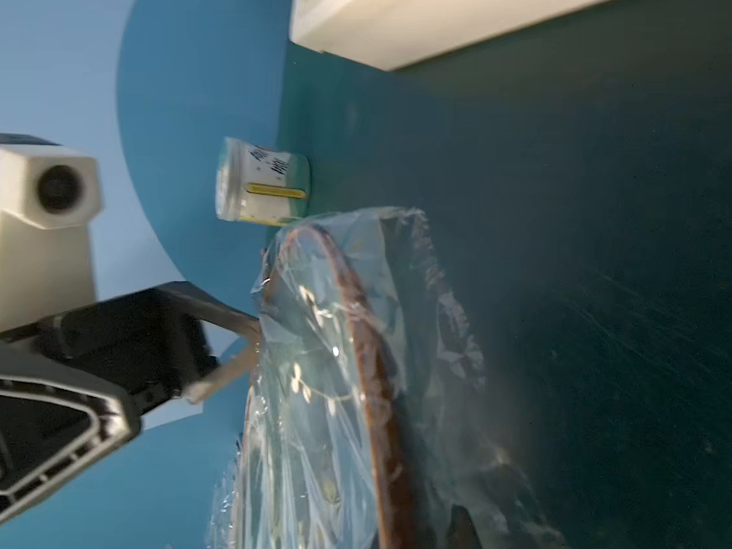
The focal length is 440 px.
Is the surface at (651, 3) nearer the camera than the surface at (107, 86) is? Reply YES or NO.
=> YES.
Compute the depth of the surface at (574, 493) in camera coordinates. (Unit: centimetres)
=> 17
Which of the surface at (250, 534) and the surface at (202, 499) is at the front, depth-wise?
=> surface at (250, 534)
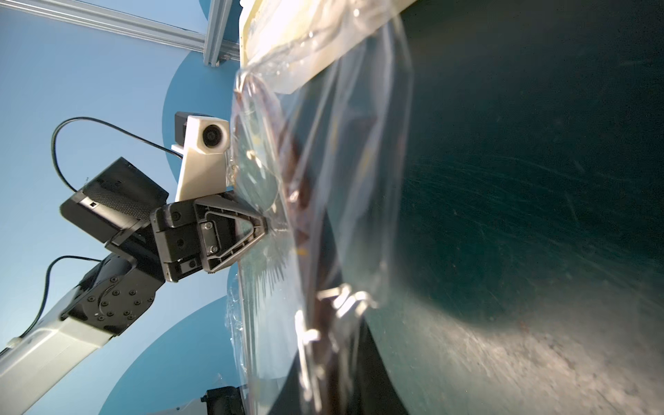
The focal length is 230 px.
Is the surface at (58, 319) nearer the camera than the surface at (550, 95) is? Reply YES or NO.
=> NO.
Compute the depth of the surface at (97, 148) in camera coordinates. (Unit: centimetres)
=> 56
Which of the surface at (552, 78) and the surface at (432, 352) is at the front, depth-wise?
=> surface at (552, 78)
